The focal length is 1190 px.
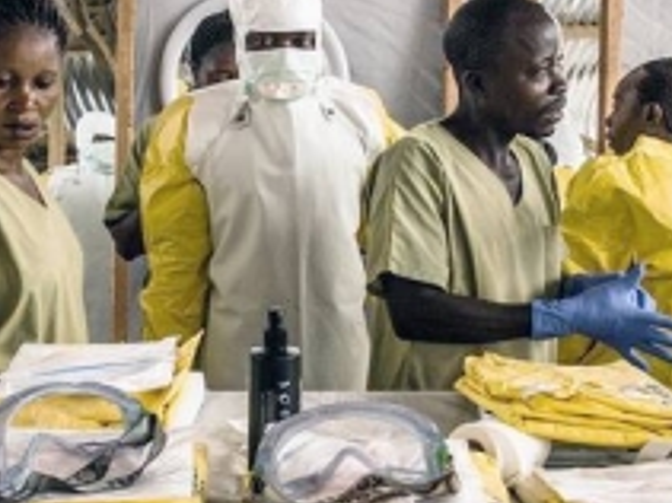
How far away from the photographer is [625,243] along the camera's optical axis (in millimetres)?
2518

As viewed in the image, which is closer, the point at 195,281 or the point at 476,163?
the point at 476,163

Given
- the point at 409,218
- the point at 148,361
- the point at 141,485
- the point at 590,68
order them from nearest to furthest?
1. the point at 141,485
2. the point at 148,361
3. the point at 409,218
4. the point at 590,68

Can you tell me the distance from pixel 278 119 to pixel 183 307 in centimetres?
53

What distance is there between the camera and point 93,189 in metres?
4.05

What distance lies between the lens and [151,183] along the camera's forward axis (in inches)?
118

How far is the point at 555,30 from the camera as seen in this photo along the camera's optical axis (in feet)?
8.11

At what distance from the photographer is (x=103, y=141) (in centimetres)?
427

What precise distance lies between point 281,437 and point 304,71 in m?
1.70

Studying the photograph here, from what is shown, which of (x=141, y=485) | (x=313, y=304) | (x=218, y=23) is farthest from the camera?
(x=218, y=23)

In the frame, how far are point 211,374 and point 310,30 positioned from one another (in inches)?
34.7

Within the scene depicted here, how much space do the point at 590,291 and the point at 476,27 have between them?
23.8 inches

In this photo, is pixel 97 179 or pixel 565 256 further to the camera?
pixel 97 179

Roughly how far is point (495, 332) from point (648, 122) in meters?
0.81

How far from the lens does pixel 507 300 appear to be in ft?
8.02

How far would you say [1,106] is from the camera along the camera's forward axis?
2098 millimetres

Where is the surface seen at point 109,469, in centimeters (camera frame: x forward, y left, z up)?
(143, 28, -27)

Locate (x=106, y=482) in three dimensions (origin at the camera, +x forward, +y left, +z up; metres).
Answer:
(1.39, 0.27, -0.28)

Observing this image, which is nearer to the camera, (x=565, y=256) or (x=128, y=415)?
(x=128, y=415)

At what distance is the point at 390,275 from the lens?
233 cm

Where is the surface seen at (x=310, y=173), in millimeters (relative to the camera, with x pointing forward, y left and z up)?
(2934, 66, 190)

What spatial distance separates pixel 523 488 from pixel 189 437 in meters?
0.44

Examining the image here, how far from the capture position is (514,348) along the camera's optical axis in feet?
7.96
